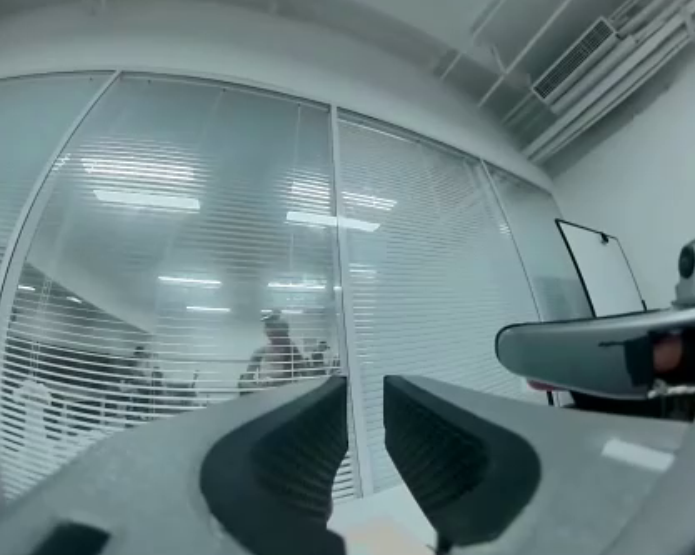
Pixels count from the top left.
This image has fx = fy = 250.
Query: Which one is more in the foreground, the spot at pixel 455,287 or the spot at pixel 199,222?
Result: spot at pixel 199,222
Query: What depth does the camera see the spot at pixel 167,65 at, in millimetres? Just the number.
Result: 842
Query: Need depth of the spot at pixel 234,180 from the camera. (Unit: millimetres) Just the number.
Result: 817
